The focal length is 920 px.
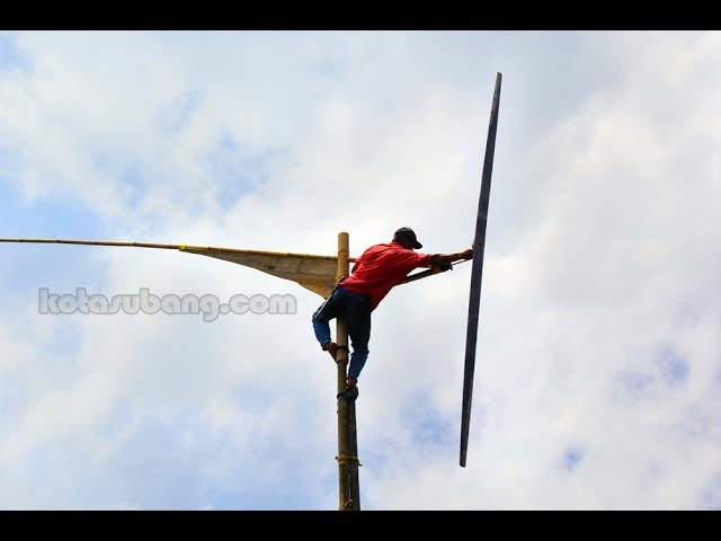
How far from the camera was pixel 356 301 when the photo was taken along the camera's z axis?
10.7 metres

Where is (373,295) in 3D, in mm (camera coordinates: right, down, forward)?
(151, 296, 10789)

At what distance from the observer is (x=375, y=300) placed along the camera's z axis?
35.5 feet

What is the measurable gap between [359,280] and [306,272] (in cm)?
85

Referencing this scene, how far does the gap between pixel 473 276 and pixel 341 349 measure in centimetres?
178

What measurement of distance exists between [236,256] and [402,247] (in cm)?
205

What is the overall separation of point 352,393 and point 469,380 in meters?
1.36

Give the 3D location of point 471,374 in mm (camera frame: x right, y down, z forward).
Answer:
(1180, 1108, 9836)

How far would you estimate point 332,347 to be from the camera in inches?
421

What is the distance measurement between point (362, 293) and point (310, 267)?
932mm

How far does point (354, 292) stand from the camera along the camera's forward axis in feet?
35.3

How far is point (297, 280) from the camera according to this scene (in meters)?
11.4

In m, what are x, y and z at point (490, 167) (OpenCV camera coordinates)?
(1.45, -1.15, 10.30)

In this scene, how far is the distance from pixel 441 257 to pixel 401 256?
18.6 inches

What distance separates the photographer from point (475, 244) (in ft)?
33.3

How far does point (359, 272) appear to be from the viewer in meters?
10.9

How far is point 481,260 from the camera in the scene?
10.1m

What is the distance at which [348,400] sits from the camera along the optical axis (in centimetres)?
1029
